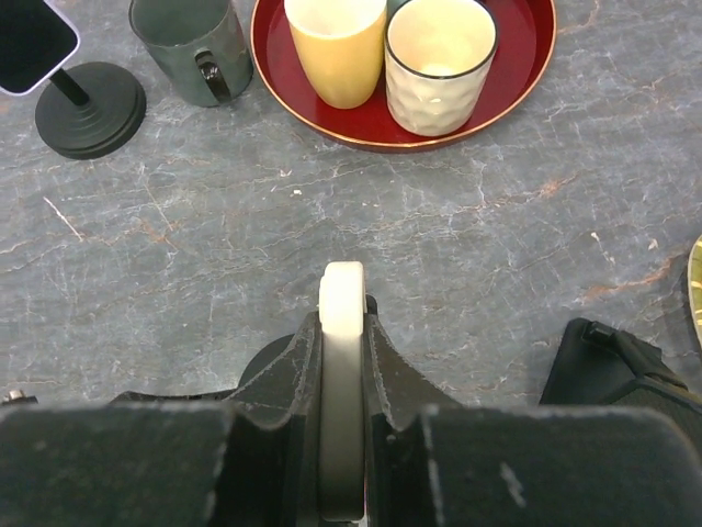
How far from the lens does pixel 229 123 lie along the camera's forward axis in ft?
1.42

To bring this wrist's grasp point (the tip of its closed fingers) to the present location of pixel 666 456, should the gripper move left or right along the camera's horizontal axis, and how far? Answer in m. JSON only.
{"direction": "right", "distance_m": 0.025}

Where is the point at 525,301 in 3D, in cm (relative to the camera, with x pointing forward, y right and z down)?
(35.5, 14.7, 3.1)

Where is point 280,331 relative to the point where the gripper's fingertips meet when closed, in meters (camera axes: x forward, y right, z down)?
(0.214, -0.056, 0.035)

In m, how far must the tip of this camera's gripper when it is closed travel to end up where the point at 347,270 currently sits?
0.03

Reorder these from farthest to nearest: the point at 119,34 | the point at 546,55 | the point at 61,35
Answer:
the point at 119,34 → the point at 546,55 → the point at 61,35

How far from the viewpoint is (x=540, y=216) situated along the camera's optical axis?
377 mm

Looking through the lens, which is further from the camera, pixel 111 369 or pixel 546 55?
pixel 546 55

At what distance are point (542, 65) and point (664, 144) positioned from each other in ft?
0.44

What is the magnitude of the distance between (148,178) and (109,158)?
0.05 meters

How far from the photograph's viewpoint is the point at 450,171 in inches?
15.61

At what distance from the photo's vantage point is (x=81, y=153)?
0.42 m

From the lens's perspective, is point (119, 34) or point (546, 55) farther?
point (119, 34)

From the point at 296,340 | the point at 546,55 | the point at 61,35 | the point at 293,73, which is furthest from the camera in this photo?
the point at 293,73

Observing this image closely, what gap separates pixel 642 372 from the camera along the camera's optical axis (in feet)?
0.84

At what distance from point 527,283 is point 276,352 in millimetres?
216

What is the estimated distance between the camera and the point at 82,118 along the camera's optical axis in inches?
16.71

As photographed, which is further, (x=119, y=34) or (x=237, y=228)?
(x=119, y=34)

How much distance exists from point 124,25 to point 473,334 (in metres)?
0.51

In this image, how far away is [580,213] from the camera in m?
0.38

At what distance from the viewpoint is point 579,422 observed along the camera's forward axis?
0.109 ft

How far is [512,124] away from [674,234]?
0.552 feet

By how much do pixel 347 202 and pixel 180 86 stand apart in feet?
0.66

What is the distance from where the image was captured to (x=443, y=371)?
343mm

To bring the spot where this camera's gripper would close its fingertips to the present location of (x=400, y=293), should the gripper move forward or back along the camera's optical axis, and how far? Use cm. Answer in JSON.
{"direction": "forward", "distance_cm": 21.6}

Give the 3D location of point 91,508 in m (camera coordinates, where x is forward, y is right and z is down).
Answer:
(0.030, -0.018, 0.017)

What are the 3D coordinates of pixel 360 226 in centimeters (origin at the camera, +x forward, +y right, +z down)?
(38.7, 1.0, -3.4)
